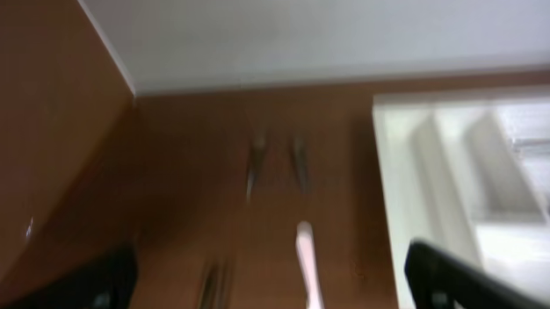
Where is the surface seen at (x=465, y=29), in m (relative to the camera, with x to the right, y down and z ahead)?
(0.365, -0.240, 0.544)

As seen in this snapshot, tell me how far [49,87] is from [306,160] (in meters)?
0.495

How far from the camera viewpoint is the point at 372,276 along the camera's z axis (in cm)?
36.3

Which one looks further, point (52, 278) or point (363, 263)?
point (52, 278)

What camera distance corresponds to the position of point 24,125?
48.3 centimetres

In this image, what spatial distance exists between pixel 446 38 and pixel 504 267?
43.1 cm

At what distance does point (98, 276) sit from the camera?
0.074m

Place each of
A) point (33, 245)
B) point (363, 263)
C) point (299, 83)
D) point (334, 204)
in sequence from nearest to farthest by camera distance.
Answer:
point (363, 263) < point (334, 204) < point (33, 245) < point (299, 83)

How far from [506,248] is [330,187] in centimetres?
23.5

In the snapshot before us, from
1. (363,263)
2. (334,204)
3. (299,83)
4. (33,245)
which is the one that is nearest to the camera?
(363,263)

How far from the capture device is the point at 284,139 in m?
0.540

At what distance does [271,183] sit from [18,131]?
43.7cm

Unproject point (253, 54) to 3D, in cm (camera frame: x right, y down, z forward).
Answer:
(-4.8, -22.4, 64.1)

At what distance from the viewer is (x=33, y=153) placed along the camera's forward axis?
49.9cm

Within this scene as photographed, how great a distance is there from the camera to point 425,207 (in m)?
0.407

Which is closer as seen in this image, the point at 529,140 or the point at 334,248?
the point at 334,248

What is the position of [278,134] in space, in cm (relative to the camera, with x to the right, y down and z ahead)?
(0.6, -3.8, 55.0)

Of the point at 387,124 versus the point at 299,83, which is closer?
the point at 387,124

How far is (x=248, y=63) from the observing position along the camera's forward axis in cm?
66.0

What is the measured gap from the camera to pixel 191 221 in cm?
46.0

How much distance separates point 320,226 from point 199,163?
25.6 cm

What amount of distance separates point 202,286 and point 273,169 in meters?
0.213

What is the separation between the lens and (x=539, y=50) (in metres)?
0.557
